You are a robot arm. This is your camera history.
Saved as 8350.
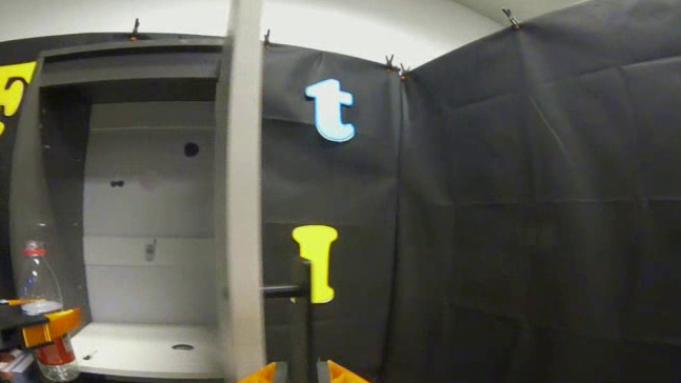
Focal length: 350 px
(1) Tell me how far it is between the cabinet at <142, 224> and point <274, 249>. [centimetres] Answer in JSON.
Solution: {"result_cm": 47.5}
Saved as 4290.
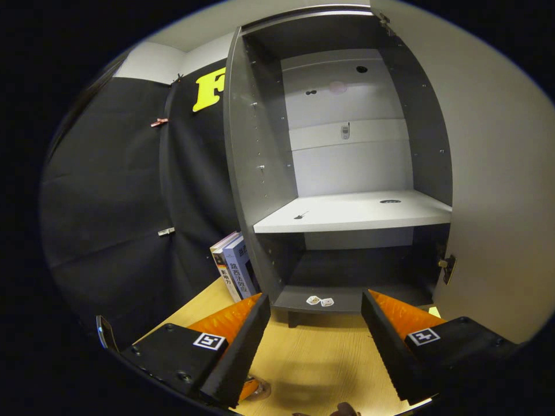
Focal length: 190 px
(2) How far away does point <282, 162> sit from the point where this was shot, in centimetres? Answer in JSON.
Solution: {"result_cm": 46.3}
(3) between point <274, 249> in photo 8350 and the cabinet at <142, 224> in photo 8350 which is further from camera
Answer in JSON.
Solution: {"result": "point <274, 249> in photo 8350"}
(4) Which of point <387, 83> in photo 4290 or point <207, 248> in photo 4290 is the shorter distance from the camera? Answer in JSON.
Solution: {"result": "point <387, 83> in photo 4290"}
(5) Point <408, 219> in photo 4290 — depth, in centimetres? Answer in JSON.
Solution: {"result_cm": 22.4}
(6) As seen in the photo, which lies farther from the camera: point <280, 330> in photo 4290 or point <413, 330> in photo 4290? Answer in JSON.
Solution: {"result": "point <280, 330> in photo 4290"}
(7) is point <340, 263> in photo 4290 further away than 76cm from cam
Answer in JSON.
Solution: {"result": false}
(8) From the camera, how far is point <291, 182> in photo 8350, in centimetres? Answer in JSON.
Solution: {"result_cm": 109.2}
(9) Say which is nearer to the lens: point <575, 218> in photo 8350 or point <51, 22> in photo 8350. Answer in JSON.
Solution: {"result": "point <575, 218> in photo 8350"}
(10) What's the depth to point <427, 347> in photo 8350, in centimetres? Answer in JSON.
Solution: {"result_cm": 101.2}
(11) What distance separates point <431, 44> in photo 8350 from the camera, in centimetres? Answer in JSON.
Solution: {"result_cm": 177.6}
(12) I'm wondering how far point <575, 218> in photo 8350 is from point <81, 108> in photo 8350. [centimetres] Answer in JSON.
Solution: {"result_cm": 119.3}
